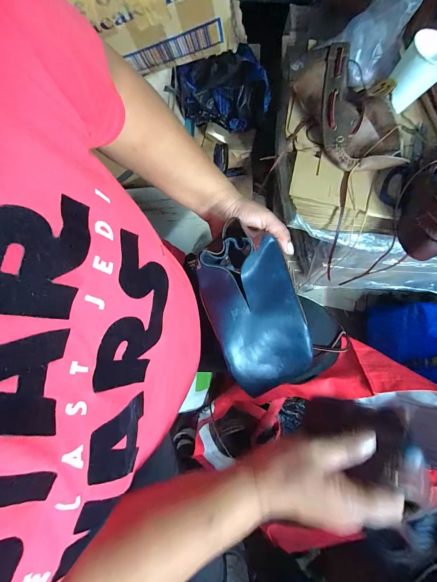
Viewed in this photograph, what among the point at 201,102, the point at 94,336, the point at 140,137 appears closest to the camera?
the point at 94,336

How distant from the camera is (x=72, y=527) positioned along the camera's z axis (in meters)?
0.151

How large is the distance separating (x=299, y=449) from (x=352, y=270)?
15.96 inches

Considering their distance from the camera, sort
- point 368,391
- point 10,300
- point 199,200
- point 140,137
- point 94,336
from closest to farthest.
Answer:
point 10,300, point 94,336, point 140,137, point 199,200, point 368,391

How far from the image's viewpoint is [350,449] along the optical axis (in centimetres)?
24.1

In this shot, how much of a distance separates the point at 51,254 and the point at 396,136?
0.512m

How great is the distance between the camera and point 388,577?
1.399 ft

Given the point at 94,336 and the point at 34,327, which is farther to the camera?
the point at 94,336

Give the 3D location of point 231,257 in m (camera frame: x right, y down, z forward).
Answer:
(0.018, -0.049, 0.368)

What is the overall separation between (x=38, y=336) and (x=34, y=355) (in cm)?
1.0

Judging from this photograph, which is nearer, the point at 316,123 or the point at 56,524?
the point at 56,524

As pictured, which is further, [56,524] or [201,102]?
[201,102]

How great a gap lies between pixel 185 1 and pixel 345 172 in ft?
1.045

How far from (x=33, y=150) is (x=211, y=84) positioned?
1.581 ft

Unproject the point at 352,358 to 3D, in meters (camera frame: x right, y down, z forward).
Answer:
(0.252, 0.126, 0.500)

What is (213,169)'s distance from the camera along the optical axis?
0.322 m

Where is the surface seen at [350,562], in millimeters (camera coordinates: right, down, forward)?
(220, 452, 453)

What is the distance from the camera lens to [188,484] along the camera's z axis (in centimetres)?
25.5

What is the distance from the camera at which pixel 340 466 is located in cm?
23.6

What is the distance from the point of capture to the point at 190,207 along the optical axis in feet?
1.127

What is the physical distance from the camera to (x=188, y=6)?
1.085 ft

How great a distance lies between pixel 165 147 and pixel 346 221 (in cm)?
30.4

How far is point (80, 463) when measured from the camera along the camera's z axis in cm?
15.0
